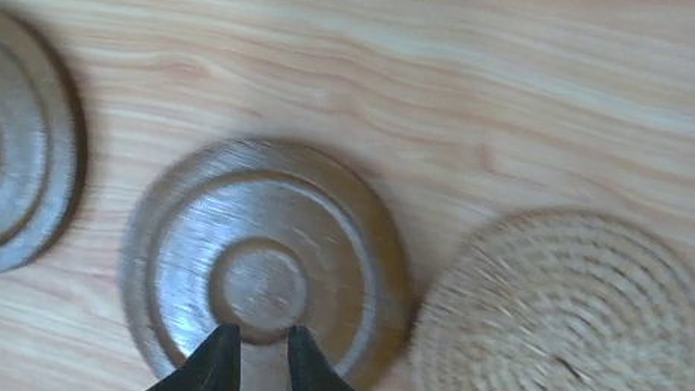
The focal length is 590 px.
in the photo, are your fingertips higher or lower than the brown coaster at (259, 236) Lower
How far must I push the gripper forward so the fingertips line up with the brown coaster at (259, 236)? 0.063 m
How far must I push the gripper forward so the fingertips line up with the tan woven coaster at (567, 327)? 0.031 m
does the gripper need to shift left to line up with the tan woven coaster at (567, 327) No
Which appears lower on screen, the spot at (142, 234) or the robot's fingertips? The robot's fingertips
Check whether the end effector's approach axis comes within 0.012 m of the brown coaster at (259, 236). No
